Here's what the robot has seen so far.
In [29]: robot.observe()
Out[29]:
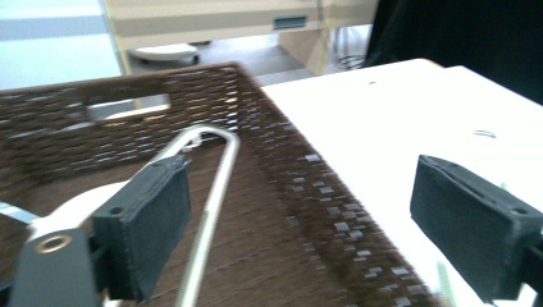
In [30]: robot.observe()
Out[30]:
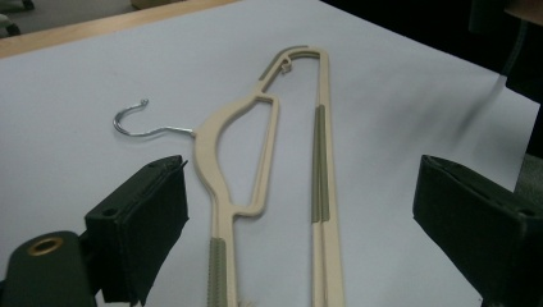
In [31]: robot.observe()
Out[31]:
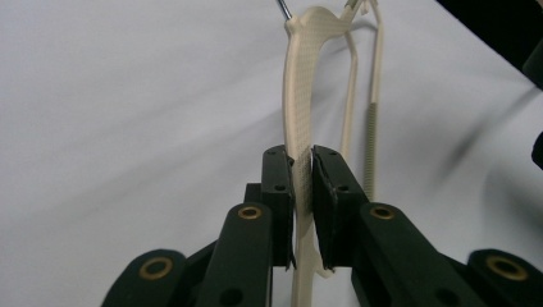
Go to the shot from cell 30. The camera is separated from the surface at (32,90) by 28.5 cm.
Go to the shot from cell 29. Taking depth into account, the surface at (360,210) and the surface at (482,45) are 121.1 cm apart.
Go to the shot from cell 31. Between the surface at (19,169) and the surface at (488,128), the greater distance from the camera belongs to the surface at (488,128).
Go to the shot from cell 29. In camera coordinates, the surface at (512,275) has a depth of 6.4 cm.
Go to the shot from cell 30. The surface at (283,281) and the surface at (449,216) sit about 13.3 cm from each other.
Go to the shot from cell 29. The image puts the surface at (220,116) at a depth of 38.1 cm.
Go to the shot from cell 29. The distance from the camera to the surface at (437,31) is 123.9 cm.
